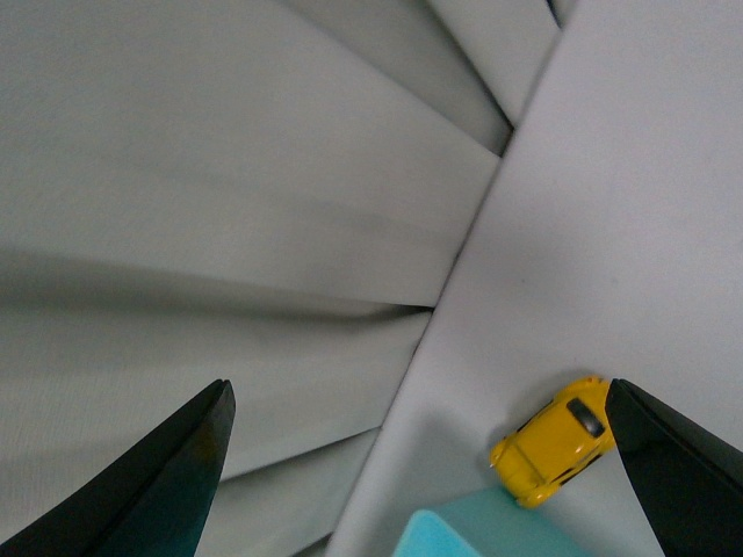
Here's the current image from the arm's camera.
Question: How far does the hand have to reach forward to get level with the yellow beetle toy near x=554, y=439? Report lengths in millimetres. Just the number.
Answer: 131

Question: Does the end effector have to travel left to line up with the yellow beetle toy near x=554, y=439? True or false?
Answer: False.

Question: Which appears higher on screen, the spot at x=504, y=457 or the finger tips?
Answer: The finger tips.

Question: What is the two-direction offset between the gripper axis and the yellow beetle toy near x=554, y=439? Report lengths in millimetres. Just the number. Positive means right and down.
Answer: 110, 166

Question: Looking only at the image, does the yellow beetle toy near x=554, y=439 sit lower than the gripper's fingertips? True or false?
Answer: True.

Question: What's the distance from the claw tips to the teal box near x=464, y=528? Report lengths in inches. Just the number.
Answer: 8.6

